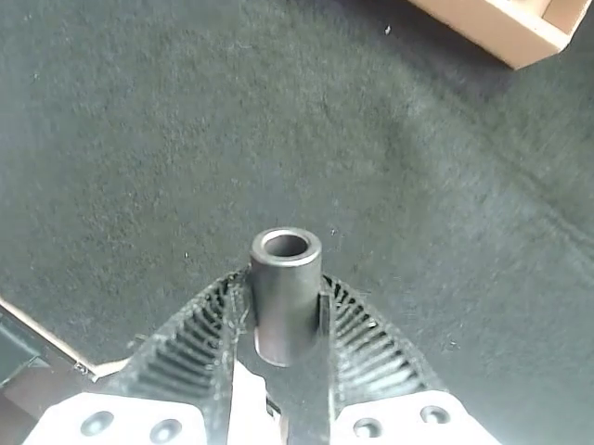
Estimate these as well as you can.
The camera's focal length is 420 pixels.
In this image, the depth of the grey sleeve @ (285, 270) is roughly 11 cm.
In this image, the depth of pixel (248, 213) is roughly 25 cm.
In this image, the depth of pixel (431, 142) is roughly 26 cm.
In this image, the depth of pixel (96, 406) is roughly 7 cm.
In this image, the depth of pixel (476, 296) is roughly 27 cm.
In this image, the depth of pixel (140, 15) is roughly 23 cm.
